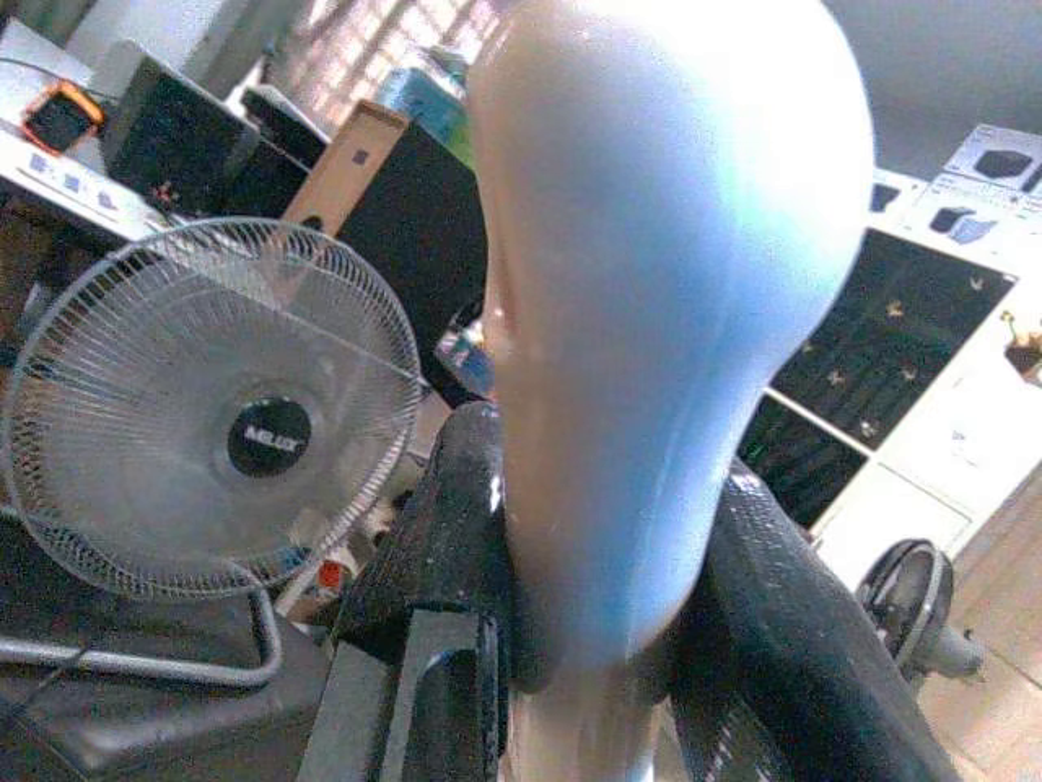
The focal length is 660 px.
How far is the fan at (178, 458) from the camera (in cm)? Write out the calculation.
Real span ≈ 46.1 cm
Edges: (103, 588), (311, 232)
Span in pixels = √((311 - 103)² + (588 - 232)²) = 412 px
Distance from the camera = focal length × real span / span in pixels = 660 × 46.1 / 412 = 73.8 cm
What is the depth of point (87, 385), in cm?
66.6
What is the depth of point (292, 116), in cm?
126.9
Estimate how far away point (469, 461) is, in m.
0.074
